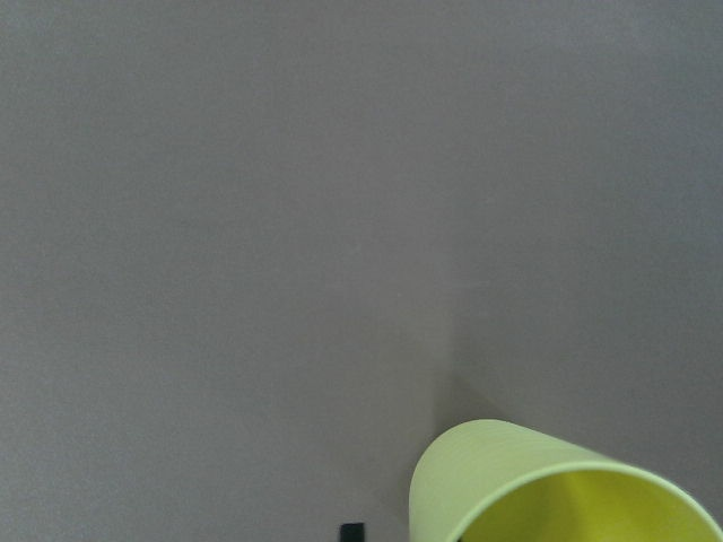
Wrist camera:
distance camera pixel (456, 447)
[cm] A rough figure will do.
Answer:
18 centimeters
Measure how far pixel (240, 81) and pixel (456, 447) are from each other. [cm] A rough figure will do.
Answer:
15 centimeters
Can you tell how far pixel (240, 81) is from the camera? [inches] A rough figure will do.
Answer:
8 inches
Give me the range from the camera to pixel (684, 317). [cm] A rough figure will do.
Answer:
21 centimeters
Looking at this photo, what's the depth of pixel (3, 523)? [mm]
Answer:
191 millimeters
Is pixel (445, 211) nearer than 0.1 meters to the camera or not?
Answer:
no
